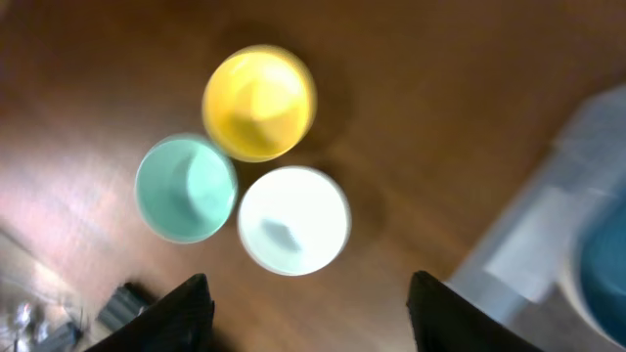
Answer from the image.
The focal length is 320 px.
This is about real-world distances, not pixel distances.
(1) What distance is there between pixel (232, 159) and pixel (272, 61)?
Solution: 5.1 inches.
(2) I want to know how far pixel (266, 100) is from the camera.
Solution: 15.3 inches.
(3) What's the camera depth reading for pixel (232, 159)?
Solution: 15.8 inches.
(4) distance from camera to pixel (272, 61)?
Solution: 13.9 inches.
(5) depth from camera for pixel (494, 130)
Solution: 14.5 inches.
(6) Say whether pixel (603, 296) is located less than 7 inches from the camera that shot this.
Solution: No.
